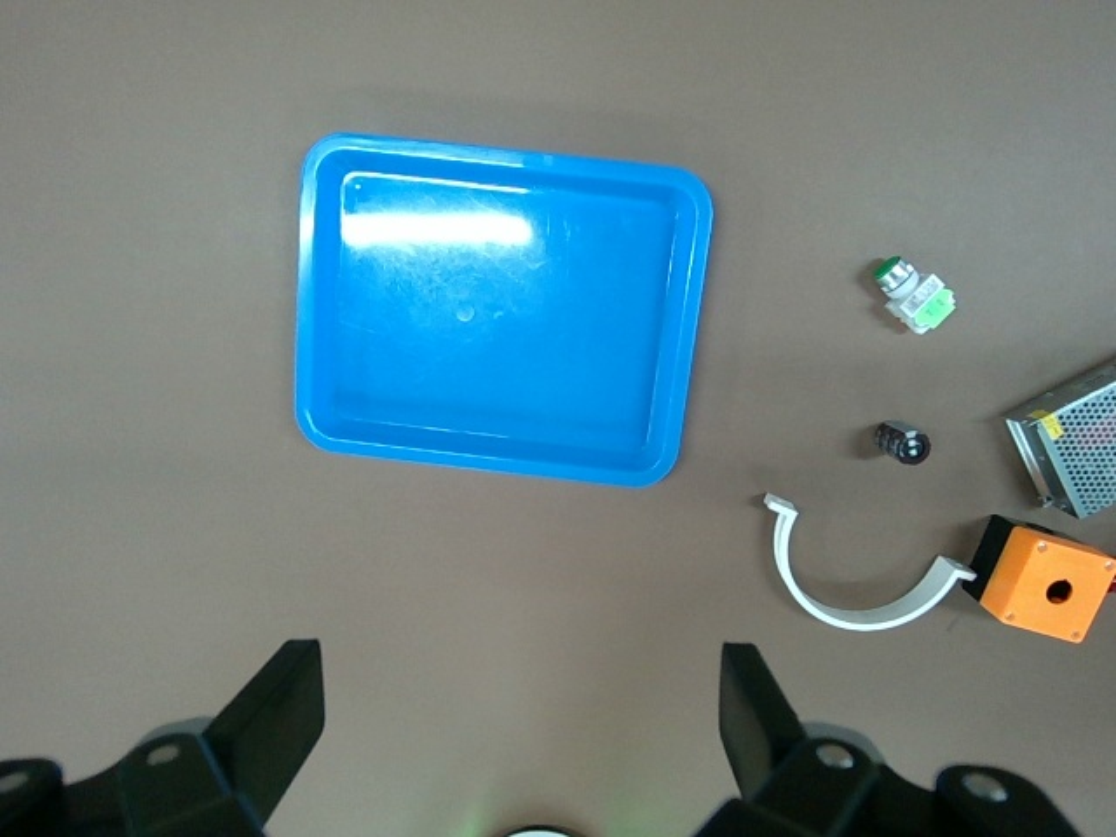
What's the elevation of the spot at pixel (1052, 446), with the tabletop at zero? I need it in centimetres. 4 cm
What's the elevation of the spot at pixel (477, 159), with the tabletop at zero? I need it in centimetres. 3 cm
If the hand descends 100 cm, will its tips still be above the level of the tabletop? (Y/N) N
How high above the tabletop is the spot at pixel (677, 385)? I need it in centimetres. 2 cm
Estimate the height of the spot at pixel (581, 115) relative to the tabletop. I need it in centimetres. 0 cm
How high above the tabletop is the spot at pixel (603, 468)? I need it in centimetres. 2 cm
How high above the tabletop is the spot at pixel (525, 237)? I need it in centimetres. 0 cm
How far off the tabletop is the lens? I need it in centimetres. 59 cm
